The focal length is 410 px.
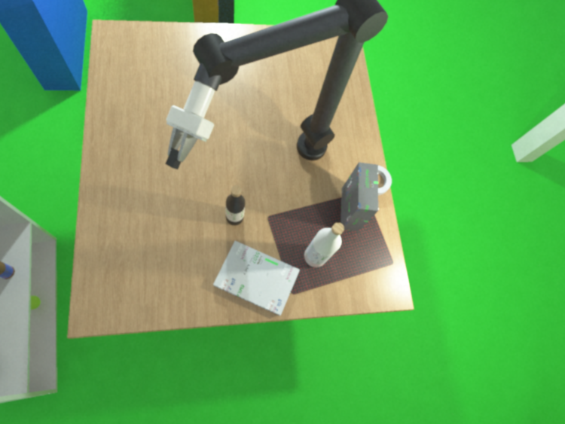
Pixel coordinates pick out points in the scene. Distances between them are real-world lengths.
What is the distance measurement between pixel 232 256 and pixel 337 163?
0.521 m

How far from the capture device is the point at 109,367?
1.781 m

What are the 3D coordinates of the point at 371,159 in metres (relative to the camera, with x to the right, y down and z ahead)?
(0.335, -0.197, 1.528)

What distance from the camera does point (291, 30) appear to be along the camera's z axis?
949 millimetres

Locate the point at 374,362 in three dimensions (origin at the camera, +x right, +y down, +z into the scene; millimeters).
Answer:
(440, 719, 1933)

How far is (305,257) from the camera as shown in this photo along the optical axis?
53.01 inches

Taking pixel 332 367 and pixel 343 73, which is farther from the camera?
pixel 332 367

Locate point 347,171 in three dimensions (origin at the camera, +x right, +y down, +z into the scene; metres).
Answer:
(0.239, -0.149, 1.496)

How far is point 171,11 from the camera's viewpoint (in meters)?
2.510

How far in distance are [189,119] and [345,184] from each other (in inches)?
24.09

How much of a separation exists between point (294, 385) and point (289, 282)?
0.790 metres

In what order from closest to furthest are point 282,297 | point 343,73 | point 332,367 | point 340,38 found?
1. point 340,38
2. point 343,73
3. point 282,297
4. point 332,367

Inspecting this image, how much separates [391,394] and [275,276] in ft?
3.356

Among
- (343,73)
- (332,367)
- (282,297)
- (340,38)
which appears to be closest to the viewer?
(340,38)

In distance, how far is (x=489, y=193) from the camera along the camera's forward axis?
7.704 feet

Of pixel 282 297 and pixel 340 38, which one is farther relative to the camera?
pixel 282 297

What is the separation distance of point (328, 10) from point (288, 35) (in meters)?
0.106

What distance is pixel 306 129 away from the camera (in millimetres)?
1383

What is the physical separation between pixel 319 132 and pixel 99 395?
1.442 meters

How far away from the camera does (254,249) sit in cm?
132.6

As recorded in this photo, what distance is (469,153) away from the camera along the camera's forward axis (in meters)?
2.428

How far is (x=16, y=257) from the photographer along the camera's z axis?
162.6cm
